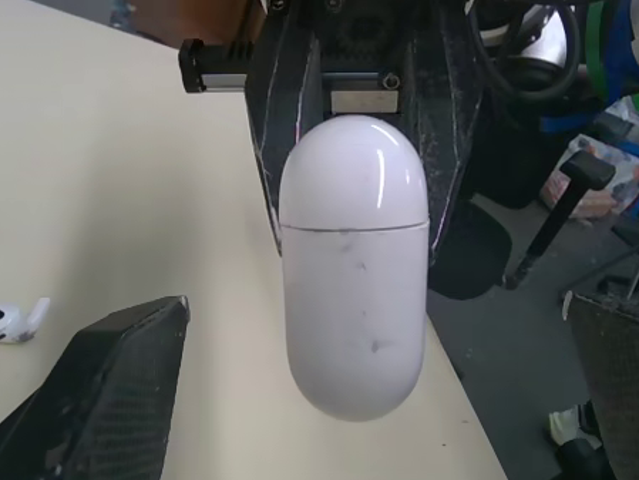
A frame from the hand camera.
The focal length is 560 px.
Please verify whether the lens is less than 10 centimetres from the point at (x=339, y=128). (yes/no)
Yes
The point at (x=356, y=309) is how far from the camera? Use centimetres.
Approximately 7.9 centimetres
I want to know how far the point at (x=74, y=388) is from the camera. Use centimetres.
Approximately 6.6 centimetres
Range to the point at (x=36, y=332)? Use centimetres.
Approximately 23.8 centimetres
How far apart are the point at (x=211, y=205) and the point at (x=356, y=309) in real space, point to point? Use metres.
Approximately 0.304 metres
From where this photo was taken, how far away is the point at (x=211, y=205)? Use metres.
Approximately 0.371 metres
